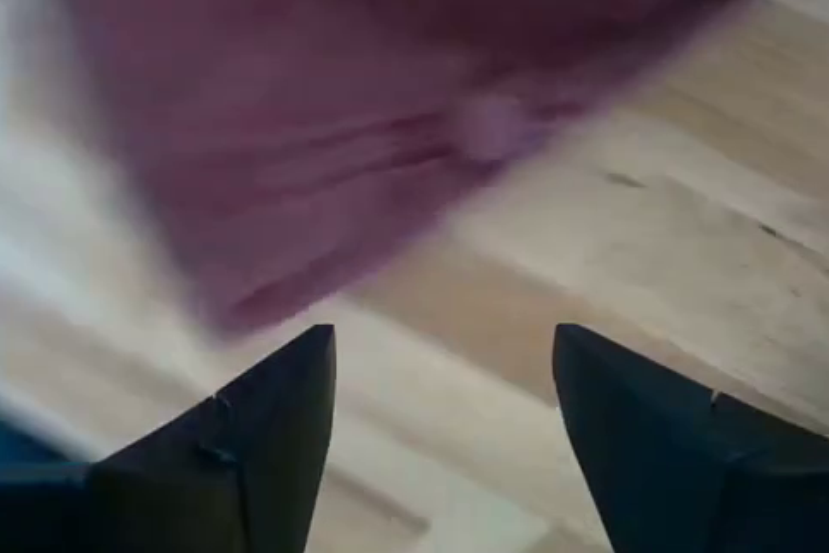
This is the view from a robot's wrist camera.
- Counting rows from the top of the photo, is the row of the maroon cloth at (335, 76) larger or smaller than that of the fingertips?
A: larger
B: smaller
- B: smaller
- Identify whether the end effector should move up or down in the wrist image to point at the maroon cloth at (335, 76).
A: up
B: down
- A: up
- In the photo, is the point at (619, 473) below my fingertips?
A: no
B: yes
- B: yes
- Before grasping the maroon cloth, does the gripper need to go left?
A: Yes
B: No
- A: Yes
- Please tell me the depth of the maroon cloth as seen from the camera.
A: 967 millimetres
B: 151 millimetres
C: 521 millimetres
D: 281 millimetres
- B: 151 millimetres
